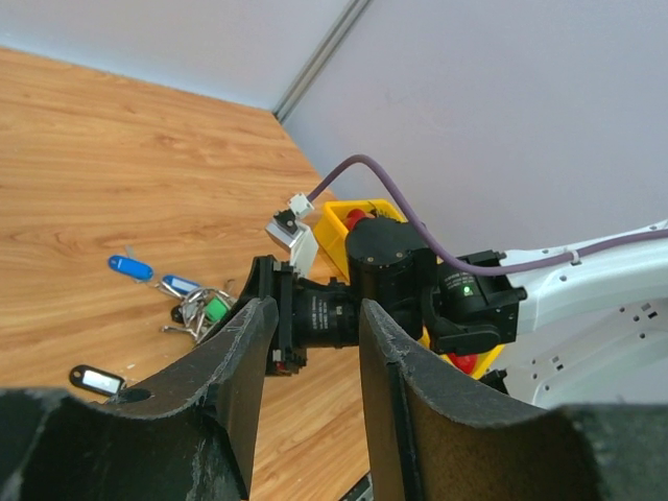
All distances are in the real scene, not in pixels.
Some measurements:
The spot at [577, 151] to the spot at [105, 168], how far?

74.0 centimeters.

The spot at [189, 191] to the spot at [575, 353], how far?

53.0 centimeters.

The spot at [445, 37] to the spot at [307, 68], how far?

31.4 centimeters.

Camera-to-spot at [577, 151] range?

77.9 centimeters.

The spot at [575, 353] is it farther from camera than the spot at [189, 191]? Write 1 for yes and 0 for no.

0

Tell me the distance from the viewpoint to the spot at [307, 68].

103.0 centimeters.

How far away does the spot at [445, 37] sit from the point where this was shot?

88.0 centimeters.

From where this photo was taken, how far away is the spot at [105, 168]?

56.5 centimeters.

